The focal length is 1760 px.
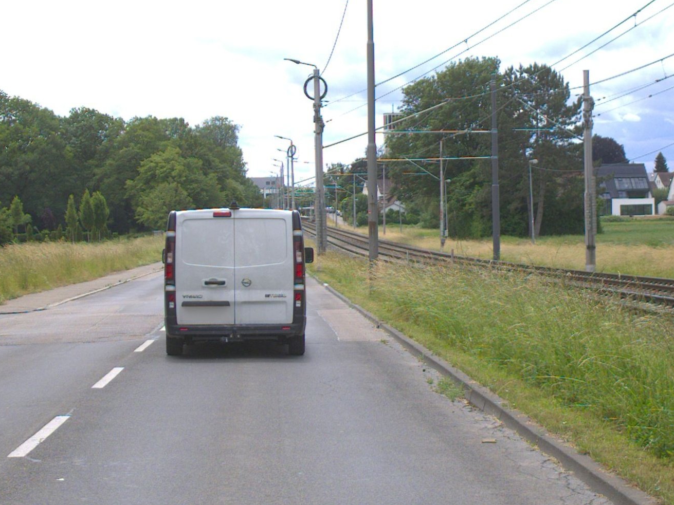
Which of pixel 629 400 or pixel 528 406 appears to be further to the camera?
pixel 528 406

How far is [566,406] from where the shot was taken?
48.5 feet

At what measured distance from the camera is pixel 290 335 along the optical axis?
21.9 meters

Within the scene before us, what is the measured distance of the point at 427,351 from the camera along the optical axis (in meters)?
23.8

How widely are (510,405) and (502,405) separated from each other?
0.40 m

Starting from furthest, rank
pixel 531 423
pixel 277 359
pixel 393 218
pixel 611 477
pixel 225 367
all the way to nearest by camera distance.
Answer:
1. pixel 393 218
2. pixel 277 359
3. pixel 225 367
4. pixel 531 423
5. pixel 611 477

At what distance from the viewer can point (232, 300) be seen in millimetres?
21895

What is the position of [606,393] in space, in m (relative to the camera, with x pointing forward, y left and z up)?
(14.08, -2.14, -1.12)

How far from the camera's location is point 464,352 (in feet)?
72.5

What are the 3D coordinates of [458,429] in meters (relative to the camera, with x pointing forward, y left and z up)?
(14.46, -0.99, -1.44)

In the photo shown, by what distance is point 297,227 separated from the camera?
2205cm

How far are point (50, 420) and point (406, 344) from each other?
11272mm

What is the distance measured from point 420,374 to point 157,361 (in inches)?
159

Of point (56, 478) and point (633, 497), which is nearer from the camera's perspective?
point (633, 497)

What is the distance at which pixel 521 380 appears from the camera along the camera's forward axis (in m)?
17.4

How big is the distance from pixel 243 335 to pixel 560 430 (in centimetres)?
897

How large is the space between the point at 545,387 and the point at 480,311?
12.9 ft

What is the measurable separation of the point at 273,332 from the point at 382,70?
19.5 m

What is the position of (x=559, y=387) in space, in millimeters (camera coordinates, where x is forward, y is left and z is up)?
(16365, -2055, -1242)

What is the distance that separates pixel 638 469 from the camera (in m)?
10.8

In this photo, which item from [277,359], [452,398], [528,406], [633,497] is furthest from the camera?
[277,359]

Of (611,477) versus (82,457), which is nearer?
(611,477)

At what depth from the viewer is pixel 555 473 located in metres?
11.7
